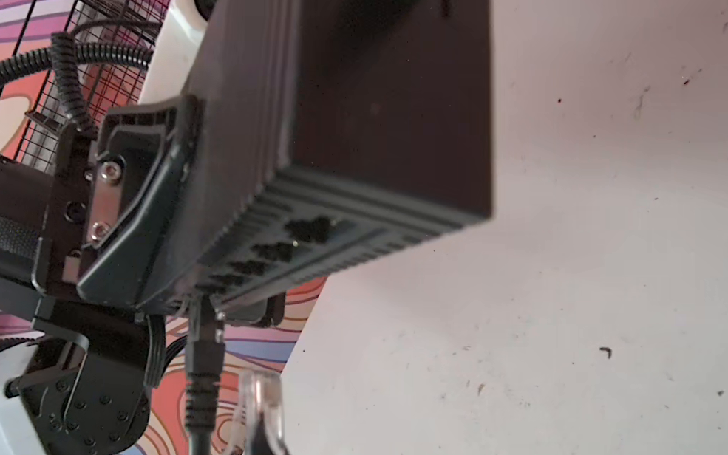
Which of the two, the spot at (335,122) or the spot at (212,306), is further from the camera?
The spot at (212,306)
What's the extra depth of the spot at (674,28) beyond the spot at (173,206)? No need to be exact.
Approx. 25 cm
Between the spot at (674,28) and the spot at (440,441), how far is it? No need to be exact.
Approx. 30 cm
In the actual world, the spot at (173,206) is how far from the spot at (337,241)? No need to be exact.
Approx. 7 cm
Which is the closer of the two, the spot at (652,238) or the spot at (337,241)?
The spot at (337,241)
The spot at (440,441): less than 83 cm from camera? Yes or no?
Yes
Next, the distance between the spot at (335,122) and the spot at (212,306). No need to be exact.
Approx. 9 cm
